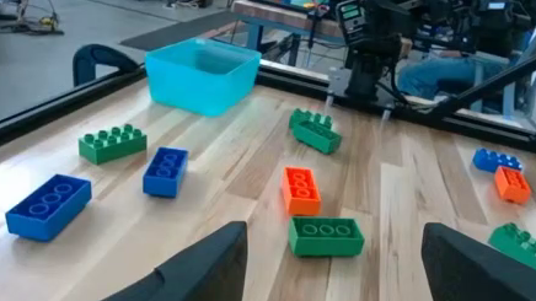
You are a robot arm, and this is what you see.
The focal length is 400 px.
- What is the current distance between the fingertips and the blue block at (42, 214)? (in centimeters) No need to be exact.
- 30 centimeters away.
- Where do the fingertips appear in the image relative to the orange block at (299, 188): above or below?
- The fingertips appear below the orange block at (299, 188) in the image.
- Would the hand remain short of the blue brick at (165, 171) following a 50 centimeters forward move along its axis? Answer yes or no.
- no
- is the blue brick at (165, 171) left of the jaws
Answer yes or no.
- yes
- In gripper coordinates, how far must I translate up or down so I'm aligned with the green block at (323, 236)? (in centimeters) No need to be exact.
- The TCP, moving up or down in the gripper's own frame to center on the green block at (323, 236), needs to go 12 centimeters down.
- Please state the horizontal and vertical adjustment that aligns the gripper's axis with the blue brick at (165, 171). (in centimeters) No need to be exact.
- Aligning the claw with the blue brick at (165, 171) in the end effector's frame takes 15 centimeters to the left and 8 centimeters down.
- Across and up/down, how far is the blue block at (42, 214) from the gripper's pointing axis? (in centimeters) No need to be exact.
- To line the gripper up with the blue block at (42, 214) in its own frame, it should move 22 centimeters to the left and 8 centimeters down.
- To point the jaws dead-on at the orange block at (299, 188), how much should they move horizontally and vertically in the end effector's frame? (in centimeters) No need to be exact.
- You'd move 2 centimeters to the left and 10 centimeters down.
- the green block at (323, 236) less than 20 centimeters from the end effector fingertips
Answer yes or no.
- no
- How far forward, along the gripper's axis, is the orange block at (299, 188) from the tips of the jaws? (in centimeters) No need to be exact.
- 29 centimeters in the pointing direction.
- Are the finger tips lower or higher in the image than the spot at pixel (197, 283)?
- The finger tips are higher in the image.
